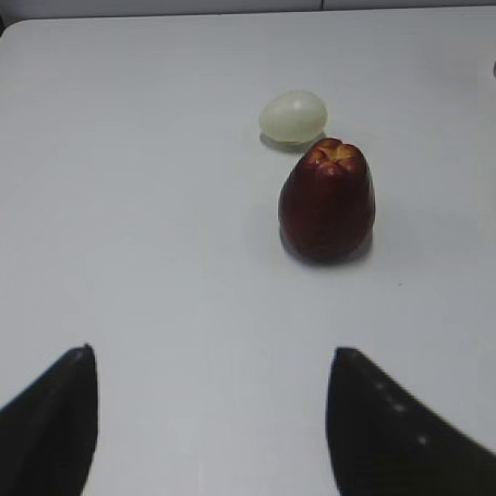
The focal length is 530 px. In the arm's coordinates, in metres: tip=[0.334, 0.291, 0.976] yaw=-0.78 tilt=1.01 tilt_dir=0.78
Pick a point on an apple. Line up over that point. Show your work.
Apple: at (328, 200)
Spot straight below the gripper: below the picture
Gap right in the picture ≈ 0.087 m
Gap up in the picture ≈ 0.207 m
Picture right, in the arm's axes = (cos(yaw), sin(yaw)) = (cos(-0.78), sin(-0.78)) = (0.711, -0.703)
Picture up, in the arm's axes = (-sin(yaw), cos(yaw)) = (0.703, 0.711)
Move = gap right × picture right + gap up × picture up = 0.087 × (0.711, -0.703) + 0.207 × (0.703, 0.711) = (0.207, 0.086) m
Goal = tip + move = (0.334, 0.291) + (0.207, 0.086) = (0.541, 0.377) m
Distance to move = √(0.207² + 0.086²) = 0.224 m
Lined up before moving (within 0.02 m)? 0.224 ≥ 0.02, so no
